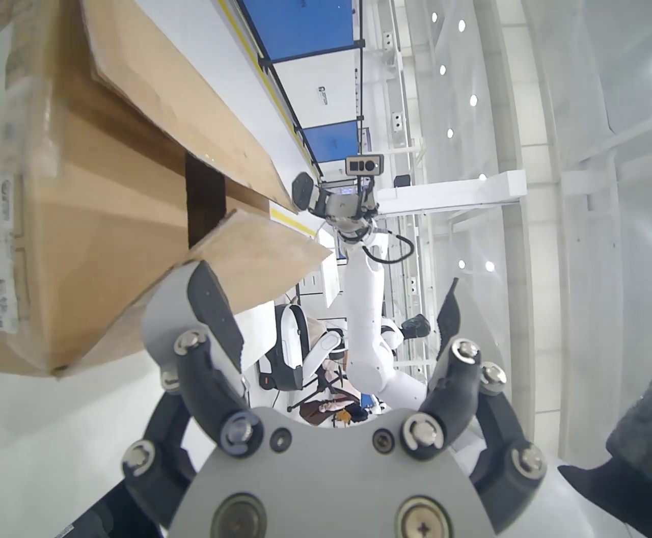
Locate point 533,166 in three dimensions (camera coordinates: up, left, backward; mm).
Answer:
(1779, -3471, -4031)

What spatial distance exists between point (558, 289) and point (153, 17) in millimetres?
5494

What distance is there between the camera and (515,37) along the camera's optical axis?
4173mm

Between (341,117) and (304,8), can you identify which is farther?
(341,117)

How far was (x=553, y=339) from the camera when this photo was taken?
3.67 m

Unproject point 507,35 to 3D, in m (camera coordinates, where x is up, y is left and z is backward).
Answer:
(4.492, -3.342, -4.199)

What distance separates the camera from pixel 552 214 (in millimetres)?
3870

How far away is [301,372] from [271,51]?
127.34 inches

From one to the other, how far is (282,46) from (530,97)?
14.909 ft

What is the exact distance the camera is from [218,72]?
69.48 inches

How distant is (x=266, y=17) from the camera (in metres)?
2.08

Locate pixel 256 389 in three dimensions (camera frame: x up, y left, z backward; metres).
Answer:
(-0.960, 0.605, -1.897)

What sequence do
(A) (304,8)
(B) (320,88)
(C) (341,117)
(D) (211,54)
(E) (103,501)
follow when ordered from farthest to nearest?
(C) (341,117)
(B) (320,88)
(A) (304,8)
(D) (211,54)
(E) (103,501)

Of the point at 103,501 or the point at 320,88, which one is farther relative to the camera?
the point at 320,88

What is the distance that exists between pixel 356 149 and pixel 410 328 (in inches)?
158.47

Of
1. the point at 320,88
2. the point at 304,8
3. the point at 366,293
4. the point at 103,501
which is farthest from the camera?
the point at 320,88

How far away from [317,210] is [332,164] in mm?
5588

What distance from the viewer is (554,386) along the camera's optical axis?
3.62 m

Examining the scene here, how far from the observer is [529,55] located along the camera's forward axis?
4129mm

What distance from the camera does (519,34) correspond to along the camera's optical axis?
416.2 cm

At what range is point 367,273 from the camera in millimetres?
535

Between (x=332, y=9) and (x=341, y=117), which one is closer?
(x=332, y=9)

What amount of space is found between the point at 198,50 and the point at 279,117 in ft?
5.94
